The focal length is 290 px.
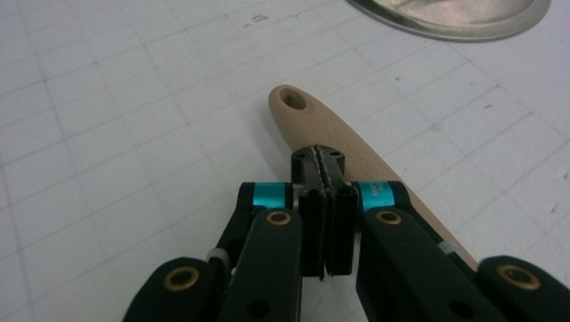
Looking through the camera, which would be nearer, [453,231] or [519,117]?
[453,231]

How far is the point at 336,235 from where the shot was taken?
7.4 centimetres

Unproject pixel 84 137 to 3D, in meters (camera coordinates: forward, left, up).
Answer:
(0.124, 0.086, 0.010)

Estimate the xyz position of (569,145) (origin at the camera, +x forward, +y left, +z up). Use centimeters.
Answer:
(13.1, -12.8, 0.7)

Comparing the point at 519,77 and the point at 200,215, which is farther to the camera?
the point at 519,77

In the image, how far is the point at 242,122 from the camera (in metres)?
0.13

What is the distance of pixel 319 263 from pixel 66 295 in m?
0.09

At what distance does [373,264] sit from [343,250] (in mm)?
12

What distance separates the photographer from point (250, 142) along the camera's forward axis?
0.13 m

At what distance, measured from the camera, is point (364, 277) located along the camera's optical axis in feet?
0.23

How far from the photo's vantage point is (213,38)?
0.512 feet

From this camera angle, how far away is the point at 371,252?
0.06 meters

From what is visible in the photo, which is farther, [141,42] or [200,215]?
[141,42]

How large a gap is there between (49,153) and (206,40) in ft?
0.29

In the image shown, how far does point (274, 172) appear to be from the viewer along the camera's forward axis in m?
0.12

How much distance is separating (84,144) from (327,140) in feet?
0.34

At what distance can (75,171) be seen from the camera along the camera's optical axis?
11.7 centimetres

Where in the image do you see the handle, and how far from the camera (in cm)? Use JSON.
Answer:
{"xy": [296, 112], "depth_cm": 10.9}
